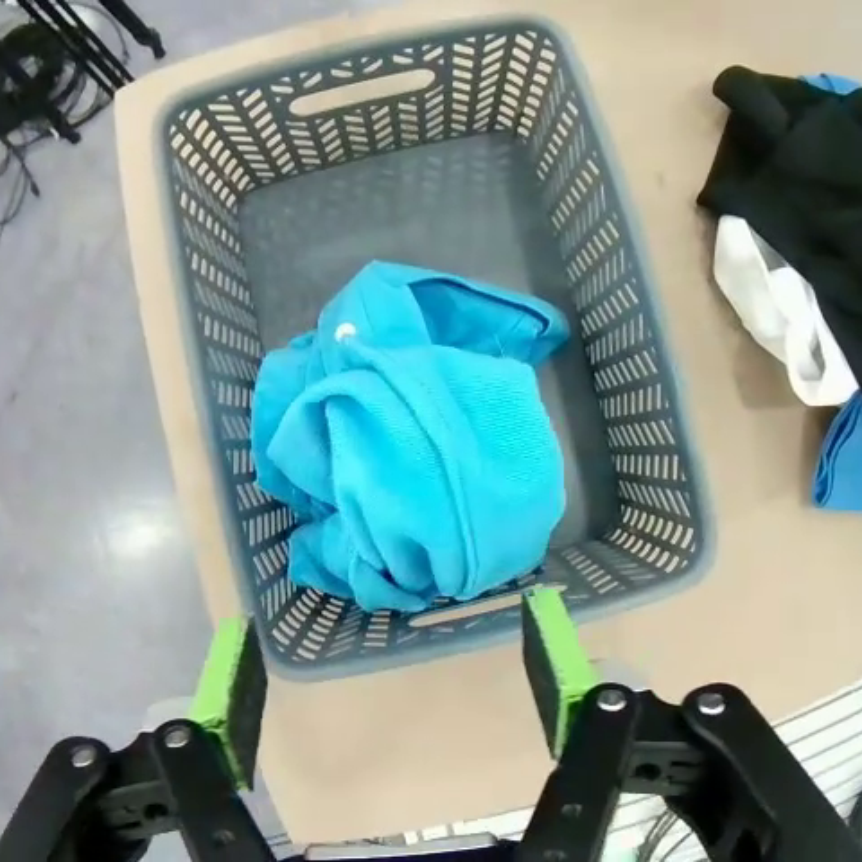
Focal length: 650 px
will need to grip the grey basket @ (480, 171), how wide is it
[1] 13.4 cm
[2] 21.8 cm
[2] 21.8 cm
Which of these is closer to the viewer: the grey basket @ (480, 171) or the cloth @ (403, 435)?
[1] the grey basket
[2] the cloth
[2] the cloth
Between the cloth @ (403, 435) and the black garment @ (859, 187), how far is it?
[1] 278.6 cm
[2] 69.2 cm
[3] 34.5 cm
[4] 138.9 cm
[3] 34.5 cm
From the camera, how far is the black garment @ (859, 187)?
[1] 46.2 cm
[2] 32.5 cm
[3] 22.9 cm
[2] 32.5 cm
